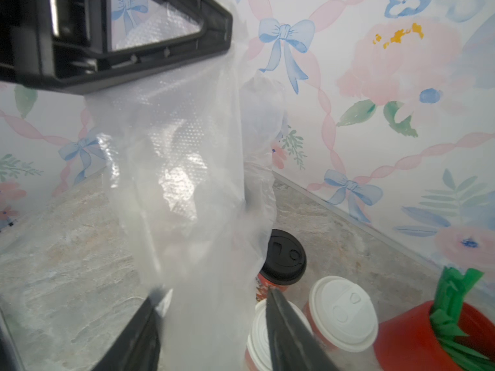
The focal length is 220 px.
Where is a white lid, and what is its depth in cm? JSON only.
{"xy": [342, 312], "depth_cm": 30.8}
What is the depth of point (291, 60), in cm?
55.2
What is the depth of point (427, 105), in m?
0.425
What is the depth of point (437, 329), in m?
0.316
